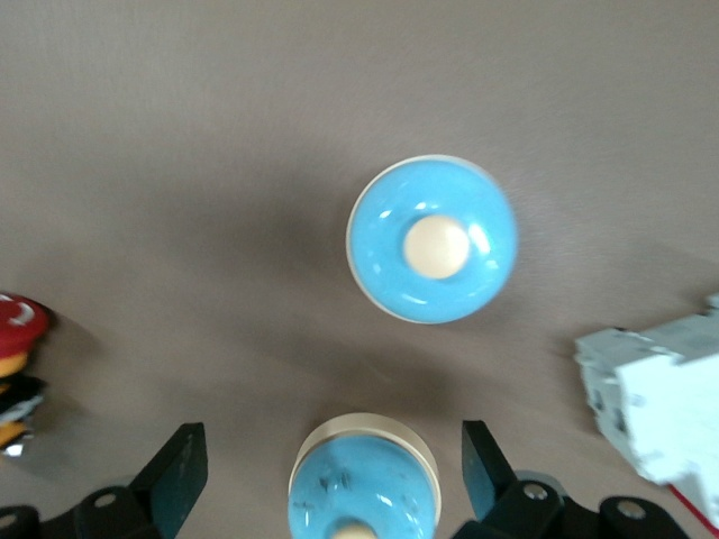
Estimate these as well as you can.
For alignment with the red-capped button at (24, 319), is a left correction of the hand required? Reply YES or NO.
YES
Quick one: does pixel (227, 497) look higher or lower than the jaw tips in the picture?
lower
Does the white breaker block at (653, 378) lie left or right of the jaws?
right
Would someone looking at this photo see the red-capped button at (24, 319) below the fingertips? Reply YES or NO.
NO
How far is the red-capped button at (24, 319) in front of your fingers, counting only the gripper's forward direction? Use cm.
about 2 centimeters
